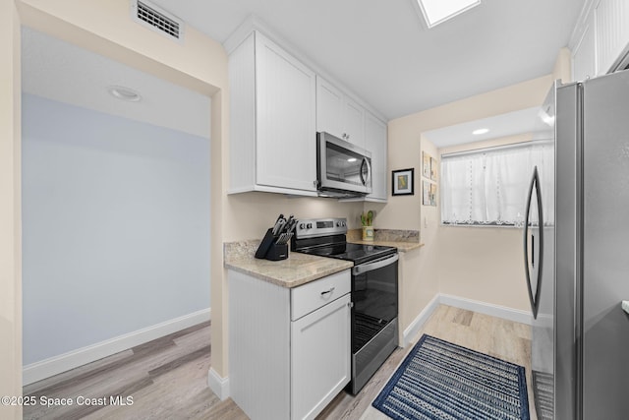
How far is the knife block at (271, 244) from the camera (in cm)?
173.2
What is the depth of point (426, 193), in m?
2.771
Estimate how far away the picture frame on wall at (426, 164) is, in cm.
281.1
